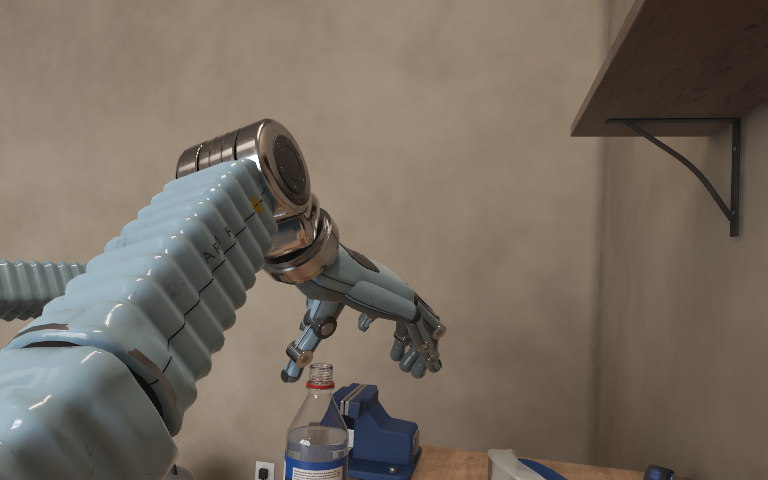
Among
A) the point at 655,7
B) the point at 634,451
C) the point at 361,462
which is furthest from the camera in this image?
the point at 634,451

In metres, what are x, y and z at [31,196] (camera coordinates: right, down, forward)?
(-1.672, -0.206, 2.537)

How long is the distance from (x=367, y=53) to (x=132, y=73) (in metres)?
1.109

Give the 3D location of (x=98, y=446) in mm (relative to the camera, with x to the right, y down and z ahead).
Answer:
(-94, 68, 176)

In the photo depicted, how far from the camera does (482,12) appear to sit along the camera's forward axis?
2124 millimetres

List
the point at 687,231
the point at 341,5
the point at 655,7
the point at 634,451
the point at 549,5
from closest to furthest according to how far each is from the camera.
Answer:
the point at 655,7 < the point at 687,231 < the point at 634,451 < the point at 549,5 < the point at 341,5

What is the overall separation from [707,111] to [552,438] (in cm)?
150.7

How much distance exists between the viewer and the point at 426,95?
7.074 feet

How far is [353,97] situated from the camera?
2221 mm

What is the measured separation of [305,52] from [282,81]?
15.7 cm

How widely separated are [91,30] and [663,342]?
267.9 cm

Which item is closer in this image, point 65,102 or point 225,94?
point 225,94

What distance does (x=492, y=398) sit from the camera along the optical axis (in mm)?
2047

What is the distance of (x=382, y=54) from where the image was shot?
2203 mm

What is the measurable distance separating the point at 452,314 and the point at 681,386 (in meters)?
1.077

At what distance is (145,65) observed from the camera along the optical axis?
8.000 ft

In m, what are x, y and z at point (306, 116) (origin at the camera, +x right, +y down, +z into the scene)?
(-0.328, -0.522, 2.261)

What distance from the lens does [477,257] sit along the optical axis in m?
2.084

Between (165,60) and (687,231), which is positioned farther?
(165,60)

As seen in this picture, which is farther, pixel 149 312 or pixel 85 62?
pixel 85 62

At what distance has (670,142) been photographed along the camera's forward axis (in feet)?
3.947

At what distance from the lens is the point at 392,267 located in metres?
2.153

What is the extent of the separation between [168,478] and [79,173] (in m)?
1.454
